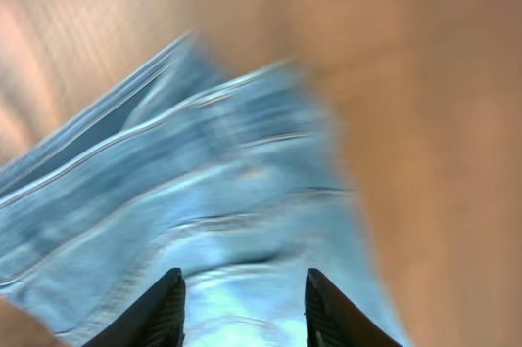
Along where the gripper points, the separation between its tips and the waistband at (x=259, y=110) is 0.16 m.
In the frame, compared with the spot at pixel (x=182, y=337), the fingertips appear higher.
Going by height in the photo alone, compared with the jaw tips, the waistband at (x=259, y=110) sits higher.
